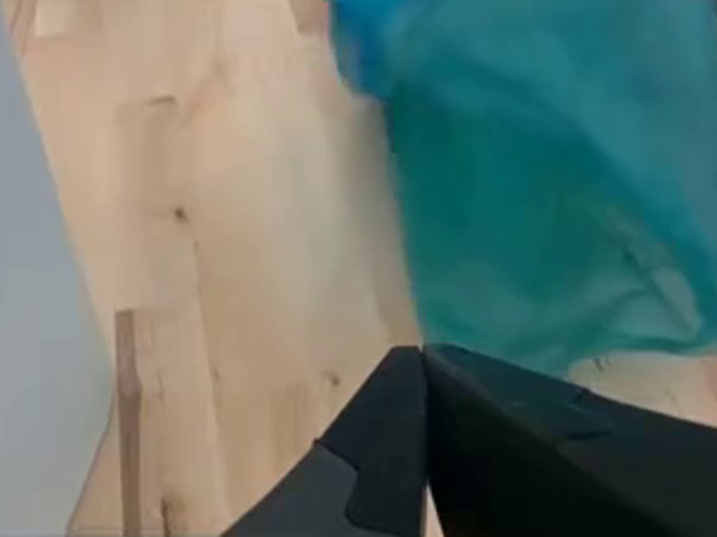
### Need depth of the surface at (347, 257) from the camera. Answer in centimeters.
approximately 42 centimeters

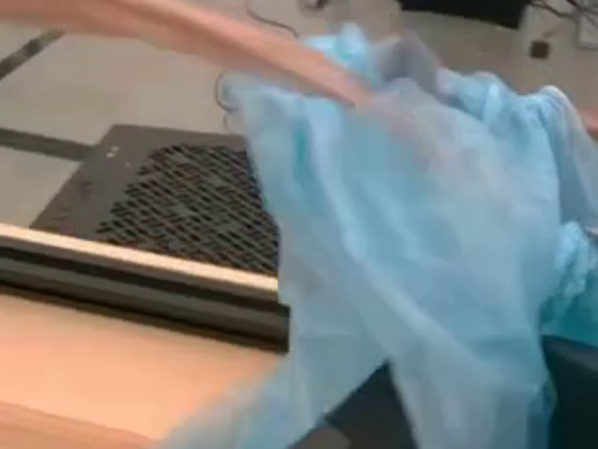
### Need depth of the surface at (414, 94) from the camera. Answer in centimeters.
approximately 11 centimeters

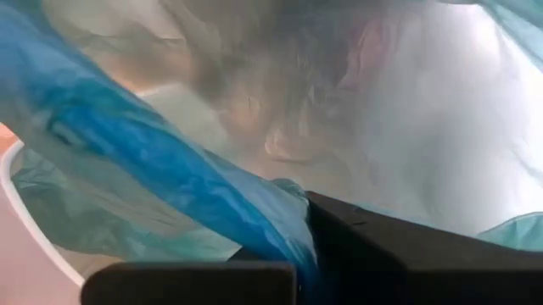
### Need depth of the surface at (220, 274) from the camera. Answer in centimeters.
approximately 4 centimeters

